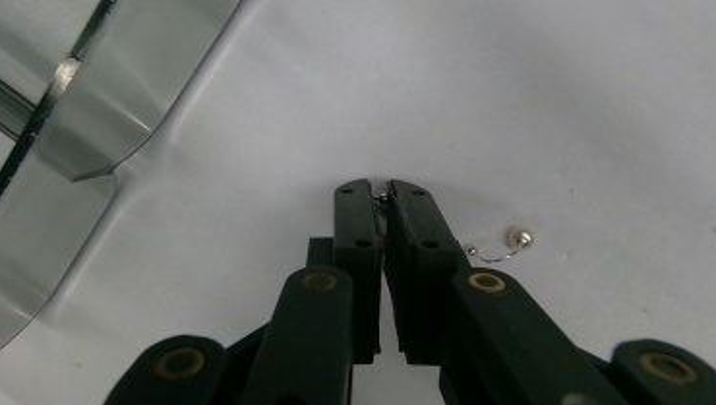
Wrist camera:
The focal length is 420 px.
(1) So how far away from us is the small pearl earring at <517, 239> in this picture? A rough figure will do.
Solution: 0.11 metres
(2) In this picture, how far from the camera is the surface at <49, 26>? A rough figure will do.
Solution: 0.10 metres
(3) From the viewpoint of this shot, is the surface at <235, 326> under 0.2 metres away?
Solution: Yes
(4) What's the z-distance of the surface at <246, 33> from the camera? A rough figure will do.
Solution: 0.10 metres
